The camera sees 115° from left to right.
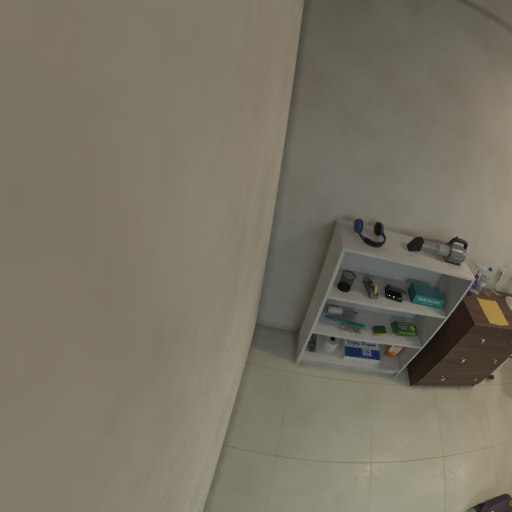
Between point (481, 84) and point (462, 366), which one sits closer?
point (481, 84)

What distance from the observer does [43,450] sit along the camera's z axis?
0.227 feet

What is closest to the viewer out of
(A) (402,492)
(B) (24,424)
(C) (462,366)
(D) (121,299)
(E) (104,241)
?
(B) (24,424)

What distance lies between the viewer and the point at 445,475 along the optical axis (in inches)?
37.55

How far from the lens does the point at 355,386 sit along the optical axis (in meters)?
1.622

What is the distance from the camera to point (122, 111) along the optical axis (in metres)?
0.104

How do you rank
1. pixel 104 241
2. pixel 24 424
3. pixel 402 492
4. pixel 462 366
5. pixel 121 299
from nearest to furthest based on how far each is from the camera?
pixel 24 424, pixel 104 241, pixel 121 299, pixel 402 492, pixel 462 366

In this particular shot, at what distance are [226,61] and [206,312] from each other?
331 mm

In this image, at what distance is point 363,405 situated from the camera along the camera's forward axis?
4.902 ft

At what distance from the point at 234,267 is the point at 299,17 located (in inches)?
41.33

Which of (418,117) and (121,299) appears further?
(418,117)

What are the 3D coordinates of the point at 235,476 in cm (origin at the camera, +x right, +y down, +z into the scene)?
(-11.7, 126.0, 107.9)

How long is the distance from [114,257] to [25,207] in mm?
68

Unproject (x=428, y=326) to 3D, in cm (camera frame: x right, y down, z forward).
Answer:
(117.9, 48.2, 142.9)

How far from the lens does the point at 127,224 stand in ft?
0.452

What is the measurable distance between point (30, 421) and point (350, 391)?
1.938 meters

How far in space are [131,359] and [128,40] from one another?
0.203 m

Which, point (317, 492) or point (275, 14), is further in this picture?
point (317, 492)

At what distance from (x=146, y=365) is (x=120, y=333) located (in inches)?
2.42

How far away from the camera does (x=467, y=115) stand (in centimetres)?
85.8

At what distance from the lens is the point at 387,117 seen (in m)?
1.007

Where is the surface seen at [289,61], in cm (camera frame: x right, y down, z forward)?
(11.8, -68.6, 71.6)

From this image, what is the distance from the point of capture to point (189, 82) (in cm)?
16.0
